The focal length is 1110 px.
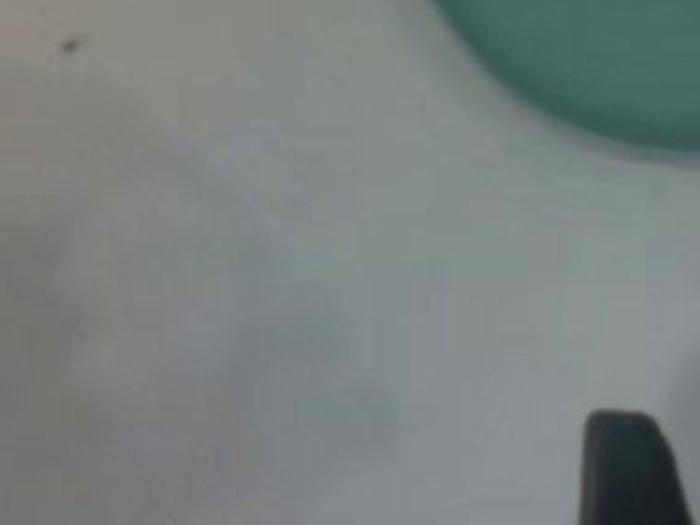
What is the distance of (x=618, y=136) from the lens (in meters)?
0.382

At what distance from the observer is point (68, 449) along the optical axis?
416mm

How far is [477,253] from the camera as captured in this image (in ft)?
1.281

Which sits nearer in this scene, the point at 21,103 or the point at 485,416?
the point at 485,416

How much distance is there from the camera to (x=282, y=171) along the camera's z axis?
1.351ft

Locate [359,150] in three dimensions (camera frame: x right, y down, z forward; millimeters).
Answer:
(3, -41, 406)

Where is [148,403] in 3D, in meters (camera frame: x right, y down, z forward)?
(-0.073, 0.051, 0.411)

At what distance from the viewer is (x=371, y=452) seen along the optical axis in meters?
0.389

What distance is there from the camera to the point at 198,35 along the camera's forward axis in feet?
1.403

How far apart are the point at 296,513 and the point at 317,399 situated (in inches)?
1.54

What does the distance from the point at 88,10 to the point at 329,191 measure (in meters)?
0.125

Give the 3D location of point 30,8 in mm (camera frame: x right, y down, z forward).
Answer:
(-127, -101, 446)

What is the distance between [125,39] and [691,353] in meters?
0.242

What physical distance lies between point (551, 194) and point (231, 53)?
13.4cm

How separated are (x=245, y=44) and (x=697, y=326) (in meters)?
0.195

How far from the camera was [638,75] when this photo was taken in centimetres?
38.2

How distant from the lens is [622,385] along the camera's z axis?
0.372 meters

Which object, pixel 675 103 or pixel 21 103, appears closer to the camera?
pixel 675 103

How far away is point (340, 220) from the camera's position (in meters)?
0.404

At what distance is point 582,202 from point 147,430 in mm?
176
